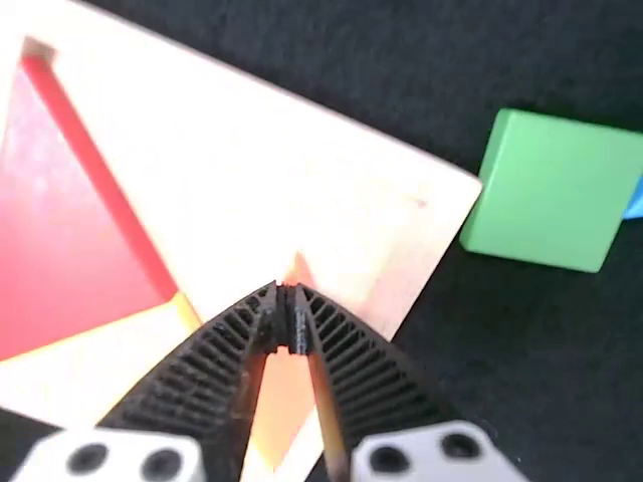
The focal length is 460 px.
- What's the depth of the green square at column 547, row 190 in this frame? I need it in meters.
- Roughly 0.11 m.
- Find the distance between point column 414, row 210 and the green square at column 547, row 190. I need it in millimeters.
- Roughly 32 mm.
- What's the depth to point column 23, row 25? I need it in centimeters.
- Roughly 10 cm.
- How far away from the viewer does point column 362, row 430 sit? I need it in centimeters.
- Roughly 8 cm.
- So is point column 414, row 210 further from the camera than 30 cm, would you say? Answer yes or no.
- No.
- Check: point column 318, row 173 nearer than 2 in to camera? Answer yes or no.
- No.
